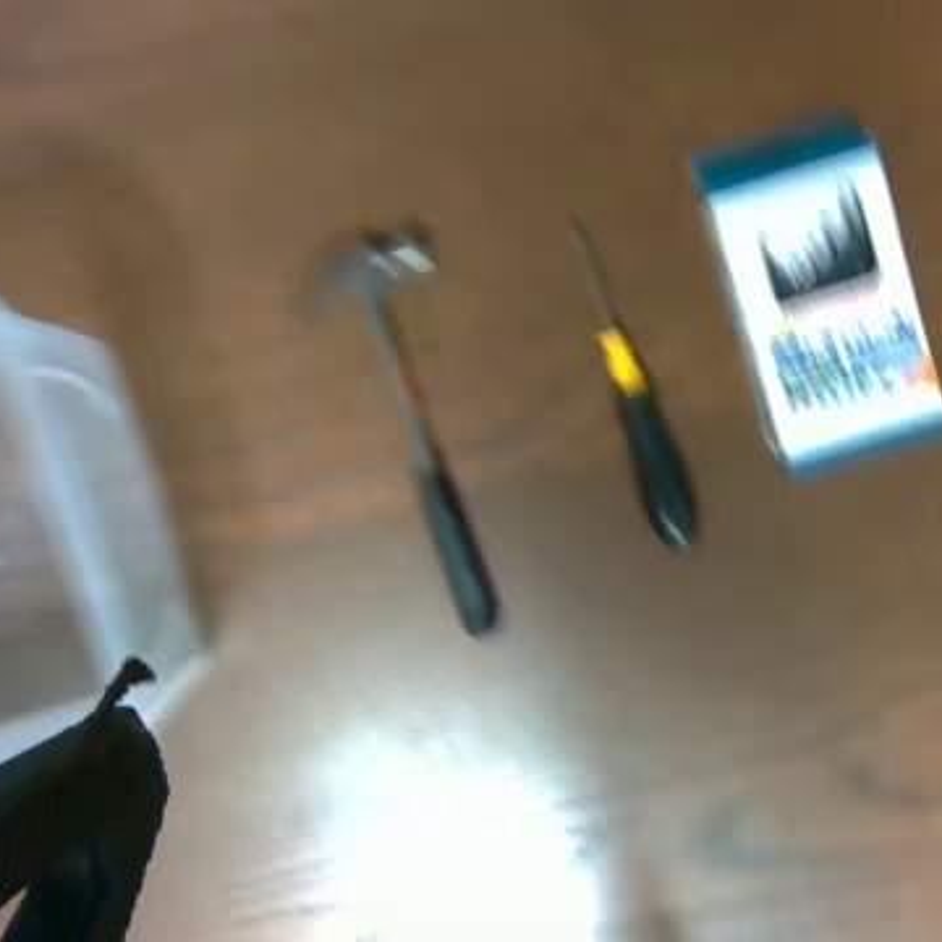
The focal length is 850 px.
### Measure the blue-and-white box seen at [802, 210] for me, longest side.
about 147 mm

### need width of the blue-and-white box seen at [802, 210]
about 77 mm

